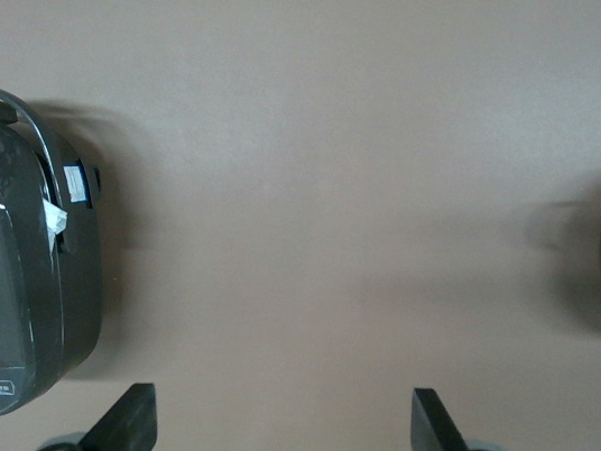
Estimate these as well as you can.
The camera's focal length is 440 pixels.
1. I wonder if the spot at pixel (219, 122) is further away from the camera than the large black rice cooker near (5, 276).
yes
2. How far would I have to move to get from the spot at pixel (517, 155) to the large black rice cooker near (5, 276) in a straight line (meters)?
0.648 m
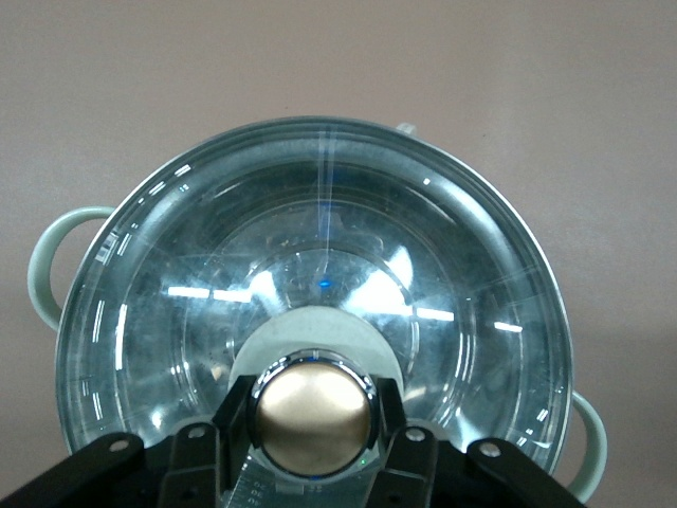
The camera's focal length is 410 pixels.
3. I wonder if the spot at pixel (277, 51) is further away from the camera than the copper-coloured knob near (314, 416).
yes
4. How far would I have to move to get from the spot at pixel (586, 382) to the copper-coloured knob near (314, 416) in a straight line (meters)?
0.288 m
